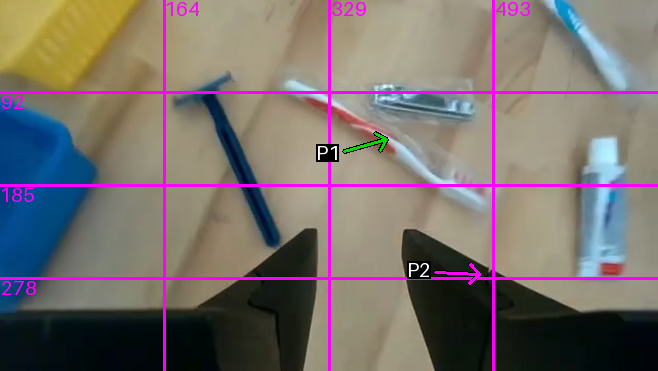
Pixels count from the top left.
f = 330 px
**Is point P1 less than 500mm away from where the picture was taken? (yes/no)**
Yes.

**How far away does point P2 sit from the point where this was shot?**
72mm.

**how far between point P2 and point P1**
167mm.

